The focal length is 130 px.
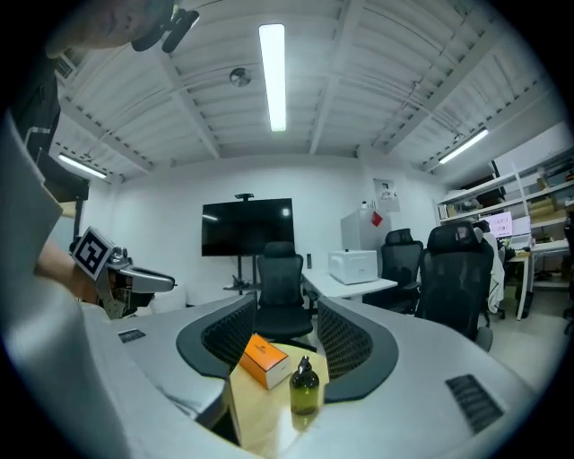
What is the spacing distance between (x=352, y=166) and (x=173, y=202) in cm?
443.9

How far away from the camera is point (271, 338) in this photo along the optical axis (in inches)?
43.21

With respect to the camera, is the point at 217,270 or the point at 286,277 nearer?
the point at 286,277

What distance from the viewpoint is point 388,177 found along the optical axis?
2777mm

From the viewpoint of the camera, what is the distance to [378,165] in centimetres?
281.4

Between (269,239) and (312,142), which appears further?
(312,142)

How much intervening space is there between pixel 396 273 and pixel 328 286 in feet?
3.861

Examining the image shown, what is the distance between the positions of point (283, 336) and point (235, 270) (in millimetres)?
1706

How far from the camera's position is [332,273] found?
155.0 centimetres

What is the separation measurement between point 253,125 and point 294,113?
855mm

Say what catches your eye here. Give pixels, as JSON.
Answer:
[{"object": "table", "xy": [255, 417]}, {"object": "orange box", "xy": [263, 361]}, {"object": "bottle", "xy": [303, 387]}]

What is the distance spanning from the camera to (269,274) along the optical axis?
1765 millimetres

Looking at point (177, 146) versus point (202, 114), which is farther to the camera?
point (177, 146)

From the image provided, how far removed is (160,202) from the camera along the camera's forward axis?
2.680m

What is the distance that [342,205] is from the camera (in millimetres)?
2808

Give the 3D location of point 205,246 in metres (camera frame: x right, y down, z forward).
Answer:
(-1.247, 0.289, 2.102)

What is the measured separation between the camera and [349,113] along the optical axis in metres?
2.033

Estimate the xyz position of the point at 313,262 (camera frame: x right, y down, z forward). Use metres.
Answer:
(0.638, 0.638, 2.584)
